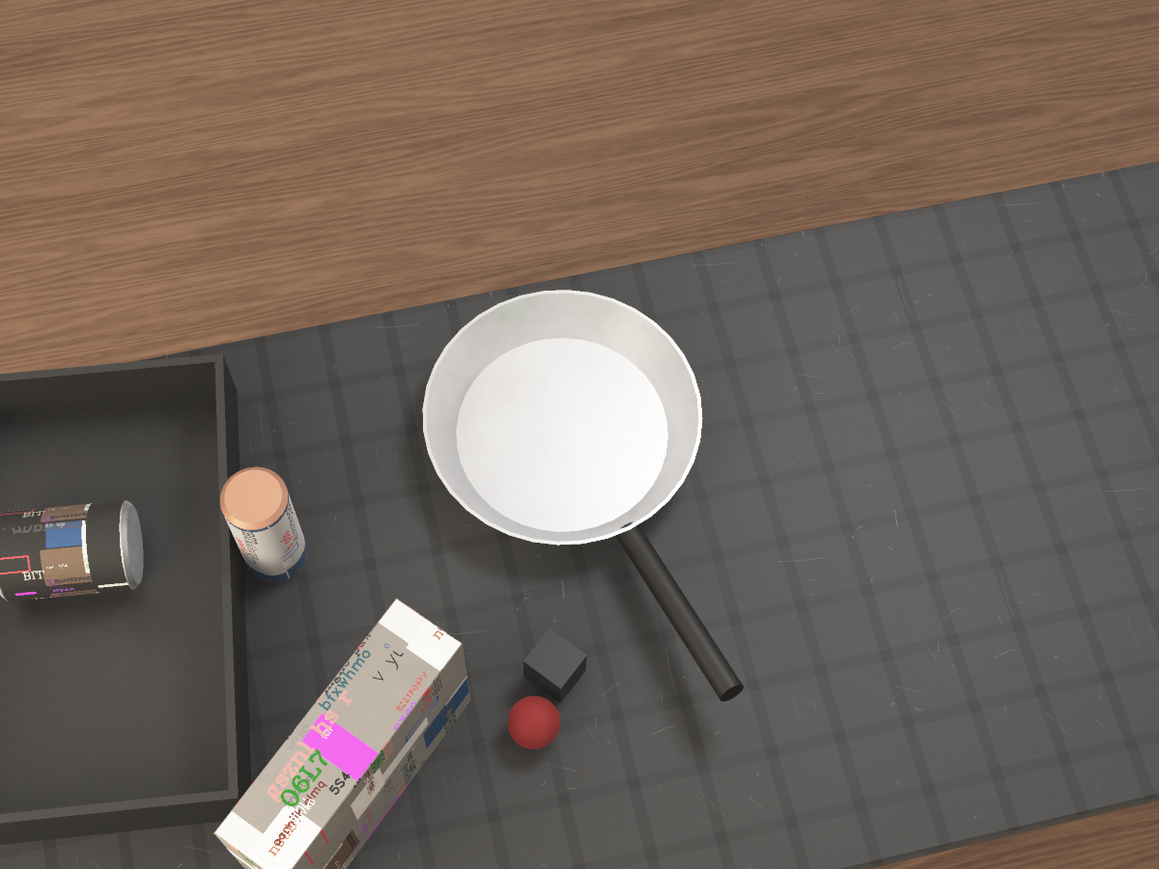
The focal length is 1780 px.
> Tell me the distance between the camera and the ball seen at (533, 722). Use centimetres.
142 centimeters
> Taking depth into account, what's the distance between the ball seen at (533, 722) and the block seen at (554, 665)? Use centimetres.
5 centimeters
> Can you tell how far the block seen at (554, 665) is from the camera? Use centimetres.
144 centimeters
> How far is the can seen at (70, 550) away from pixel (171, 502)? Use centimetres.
12 centimeters
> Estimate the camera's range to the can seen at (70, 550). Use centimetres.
144 centimeters
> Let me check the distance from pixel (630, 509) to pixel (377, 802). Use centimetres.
34 centimeters
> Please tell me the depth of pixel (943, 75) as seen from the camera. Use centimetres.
259 centimeters
